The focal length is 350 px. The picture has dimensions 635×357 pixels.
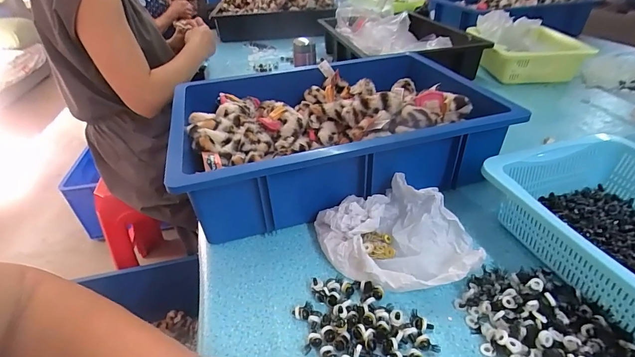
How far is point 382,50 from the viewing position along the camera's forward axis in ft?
2.575

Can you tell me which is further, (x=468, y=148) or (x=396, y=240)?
(x=468, y=148)

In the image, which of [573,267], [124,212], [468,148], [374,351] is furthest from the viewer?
[124,212]

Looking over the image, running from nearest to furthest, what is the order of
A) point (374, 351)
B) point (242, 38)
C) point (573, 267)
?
point (374, 351), point (573, 267), point (242, 38)

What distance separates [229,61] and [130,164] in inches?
15.59

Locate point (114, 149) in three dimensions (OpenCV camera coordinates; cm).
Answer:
(-50.6, -7.3, 86.6)

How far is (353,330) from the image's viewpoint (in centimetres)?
32.3

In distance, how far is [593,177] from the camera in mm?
465

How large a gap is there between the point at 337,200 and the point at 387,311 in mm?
152

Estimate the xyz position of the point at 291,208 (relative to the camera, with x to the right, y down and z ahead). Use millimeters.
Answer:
(-32, 37, 429)

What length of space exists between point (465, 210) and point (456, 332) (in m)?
0.192

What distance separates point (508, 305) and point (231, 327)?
269 mm

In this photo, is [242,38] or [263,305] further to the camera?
[242,38]

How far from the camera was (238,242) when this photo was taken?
433 mm

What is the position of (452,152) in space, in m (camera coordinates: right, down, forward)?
(0.180, -0.034, 0.461)

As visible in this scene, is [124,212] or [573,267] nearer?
[573,267]

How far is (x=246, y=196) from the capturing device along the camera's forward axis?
1.268 ft

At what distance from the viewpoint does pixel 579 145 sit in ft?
1.471

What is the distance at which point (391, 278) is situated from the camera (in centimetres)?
35.6

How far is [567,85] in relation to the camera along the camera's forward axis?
863mm

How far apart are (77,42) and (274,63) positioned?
476 millimetres

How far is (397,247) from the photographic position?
40.0cm

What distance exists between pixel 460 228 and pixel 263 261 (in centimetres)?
22.8
